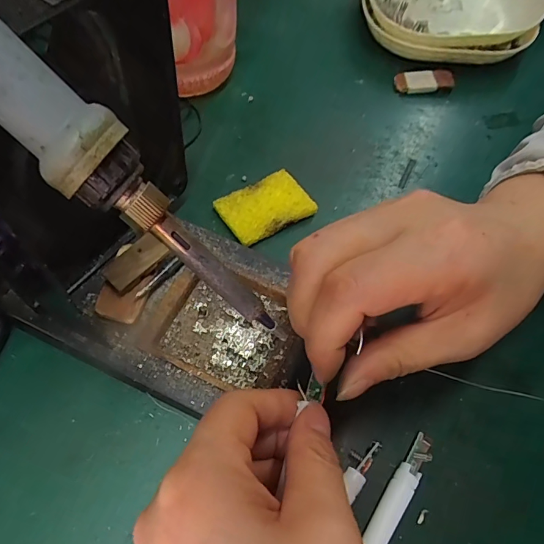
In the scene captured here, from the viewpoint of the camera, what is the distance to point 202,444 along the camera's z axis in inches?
4.90

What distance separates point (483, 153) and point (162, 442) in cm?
30.0

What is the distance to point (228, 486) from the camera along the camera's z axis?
0.11 metres

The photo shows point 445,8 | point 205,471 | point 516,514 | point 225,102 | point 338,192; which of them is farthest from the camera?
point 445,8

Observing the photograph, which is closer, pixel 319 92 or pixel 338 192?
pixel 338 192

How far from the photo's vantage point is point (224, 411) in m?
0.14

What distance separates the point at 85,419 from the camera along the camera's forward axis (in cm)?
20.0

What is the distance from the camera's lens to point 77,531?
173 mm

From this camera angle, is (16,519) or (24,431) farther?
(24,431)

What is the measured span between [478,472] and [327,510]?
12.9cm

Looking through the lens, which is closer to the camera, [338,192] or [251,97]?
[338,192]

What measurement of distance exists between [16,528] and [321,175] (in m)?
0.27

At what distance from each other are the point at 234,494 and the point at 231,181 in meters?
0.22

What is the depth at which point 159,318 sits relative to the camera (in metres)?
0.22

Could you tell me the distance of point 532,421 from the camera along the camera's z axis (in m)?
0.22

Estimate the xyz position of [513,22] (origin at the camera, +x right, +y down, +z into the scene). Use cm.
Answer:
(19.5, -19.7, 38.4)

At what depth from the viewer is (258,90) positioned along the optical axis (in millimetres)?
344

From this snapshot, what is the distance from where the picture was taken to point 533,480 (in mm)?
205

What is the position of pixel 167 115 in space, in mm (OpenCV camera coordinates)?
(-54, -78, 226)

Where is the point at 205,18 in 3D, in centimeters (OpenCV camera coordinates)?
(-4.3, -15.5, 28.6)

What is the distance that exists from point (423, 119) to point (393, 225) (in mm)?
213

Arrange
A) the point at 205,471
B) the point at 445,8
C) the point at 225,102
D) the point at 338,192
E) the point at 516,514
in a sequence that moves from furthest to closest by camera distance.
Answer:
the point at 445,8 → the point at 225,102 → the point at 338,192 → the point at 516,514 → the point at 205,471

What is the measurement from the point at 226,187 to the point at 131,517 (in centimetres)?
20.7
